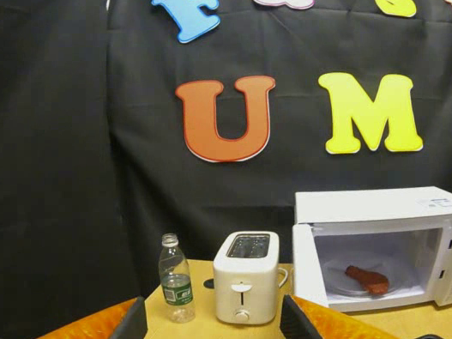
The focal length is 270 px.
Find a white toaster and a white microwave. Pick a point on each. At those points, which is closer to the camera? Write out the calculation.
White toaster: at (247, 257), depth ≈ 46.6 cm
White microwave: at (350, 226), depth ≈ 39.0 cm
Comparison: 39.0 < 46.6
Answer: white microwave
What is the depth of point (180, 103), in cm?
80.4
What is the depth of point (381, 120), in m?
0.71
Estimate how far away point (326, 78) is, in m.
0.73
